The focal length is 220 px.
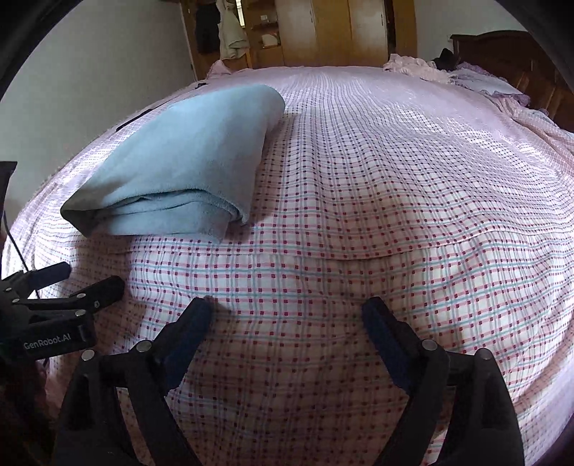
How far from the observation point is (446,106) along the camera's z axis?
1.050 ft

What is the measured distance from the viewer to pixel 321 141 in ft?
0.676

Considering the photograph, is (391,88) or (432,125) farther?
(391,88)

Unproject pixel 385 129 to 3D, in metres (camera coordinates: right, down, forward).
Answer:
(0.118, -0.133, 0.220)

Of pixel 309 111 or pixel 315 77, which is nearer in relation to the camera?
pixel 309 111

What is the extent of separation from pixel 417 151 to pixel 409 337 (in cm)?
18.7

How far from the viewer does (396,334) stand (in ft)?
0.261

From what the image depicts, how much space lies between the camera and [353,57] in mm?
1756

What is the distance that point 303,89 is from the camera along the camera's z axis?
1.384ft

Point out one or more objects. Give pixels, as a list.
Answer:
- wooden wardrobe [333, 32]
- pants [187, 153]
- dark wooden headboard [509, 53]

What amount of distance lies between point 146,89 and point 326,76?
7.298 ft

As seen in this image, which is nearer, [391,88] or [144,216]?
[144,216]

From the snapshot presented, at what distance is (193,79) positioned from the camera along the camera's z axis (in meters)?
2.373

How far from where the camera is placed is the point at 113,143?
0.388 meters

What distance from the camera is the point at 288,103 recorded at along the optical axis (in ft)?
1.094

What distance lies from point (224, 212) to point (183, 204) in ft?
0.092

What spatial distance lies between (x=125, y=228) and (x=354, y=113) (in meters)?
0.307

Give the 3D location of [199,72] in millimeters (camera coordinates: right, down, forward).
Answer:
(-1294, -2511, 2374)
